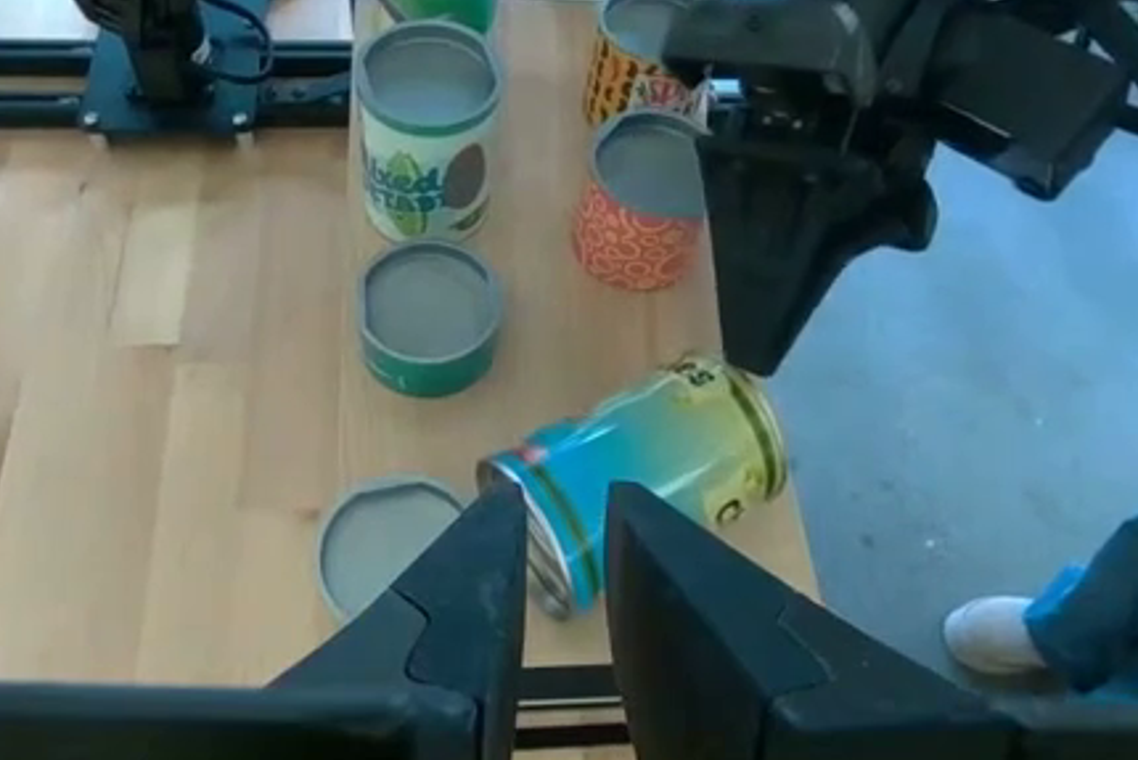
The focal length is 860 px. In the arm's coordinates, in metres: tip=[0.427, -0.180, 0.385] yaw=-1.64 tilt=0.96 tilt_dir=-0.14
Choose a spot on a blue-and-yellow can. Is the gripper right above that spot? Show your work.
Blue-and-yellow can: pixel (686, 438)
Going straight down, the gripper lands: below the image
Gap right in the image ~ 0.083 m
Gap up in the image ~ 0.113 m
Image right, in the arm's axes = (cos(yaw), sin(yaw)) = (cos(-1.64), sin(-1.64)) = (-0.069, -0.998)
Image up, in the arm's axes = (-sin(yaw), cos(yaw)) = (0.998, -0.069)
Move = gap right * image right + gap up * image up = 0.083 * (-0.069, -0.998) + 0.113 * (0.998, -0.069) = (0.107, -0.091) m
Goal = tip + move = (0.427, -0.180) + (0.107, -0.091) = (0.534, -0.271) m
Distance to move = sqrt(0.107**2 + (-0.091)**2) = 0.140 m
Lined up (within 0.02 m)? 0.140 >= 0.02, so no
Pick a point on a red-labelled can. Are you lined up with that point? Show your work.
Red-labelled can: pixel (639, 226)
Going straight down, the gripper lands: below the image
Gap right in the image ~ 0.078 m
Gap up in the image ~ 0.223 m
Image right, in the arm's axes = (cos(yaw), sin(yaw)) = (cos(-1.64), sin(-1.64)) = (-0.069, -0.998)
Image up, in the arm's axes = (-sin(yaw), cos(yaw)) = (0.998, -0.069)
Move = gap right * image right + gap up * image up = 0.078 * (-0.069, -0.998) + 0.223 * (0.998, -0.069) = (0.217, -0.093) m
Goal = tip + move = (0.427, -0.180) + (0.217, -0.093) = (0.644, -0.273) m
Distance to move = sqrt(0.217**2 + (-0.093)**2) = 0.236 m
Lined up (within 0.02 m)? 0.236 >= 0.02, so no
